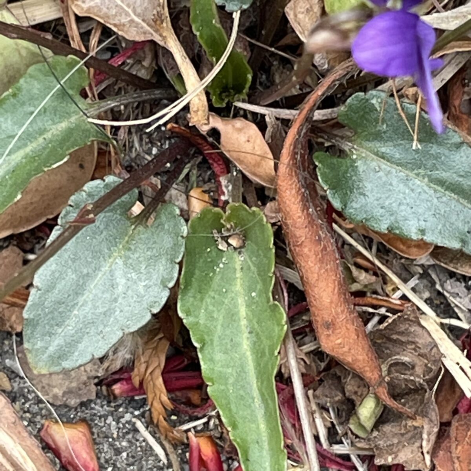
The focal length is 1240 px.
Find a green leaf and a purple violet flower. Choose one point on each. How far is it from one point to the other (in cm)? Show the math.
Green leaf: pixel (101, 280), depth ≈ 17.3 cm
Purple violet flower: pixel (400, 52), depth ≈ 13.4 cm
Gap in the image plane ≈ 4.5 cm
Depth gap = 17.3 - 13.4 = 3.9 cm
Total distance = √(gap in the image plane² + depth gap²) = √(4.5² + 3.9²) = 6.0 cm
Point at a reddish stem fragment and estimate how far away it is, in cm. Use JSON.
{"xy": [208, 155], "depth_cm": 18.4}
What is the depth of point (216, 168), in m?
0.18
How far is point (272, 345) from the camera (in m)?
0.17
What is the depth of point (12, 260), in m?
0.18
